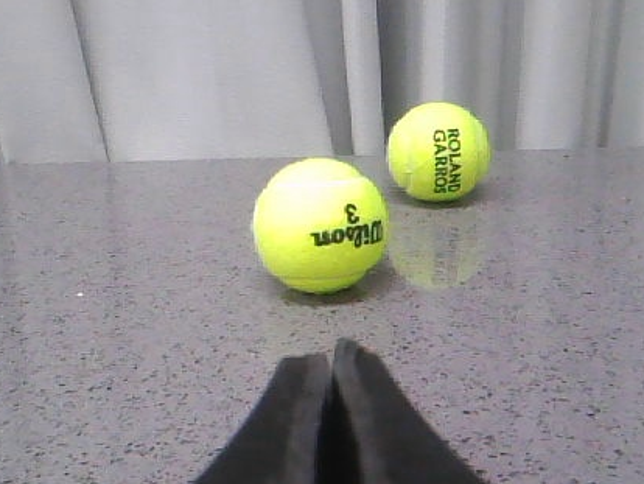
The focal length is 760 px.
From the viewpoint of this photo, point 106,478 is 26.7 cm away.
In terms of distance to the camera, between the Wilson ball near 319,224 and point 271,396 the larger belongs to the Wilson ball near 319,224.
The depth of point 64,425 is 30.0 cm.
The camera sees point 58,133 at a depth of 67.1 cm.
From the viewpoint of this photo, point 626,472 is 25.4 cm away.
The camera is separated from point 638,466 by 25.7 cm.
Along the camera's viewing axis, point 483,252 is 44.0 cm out.
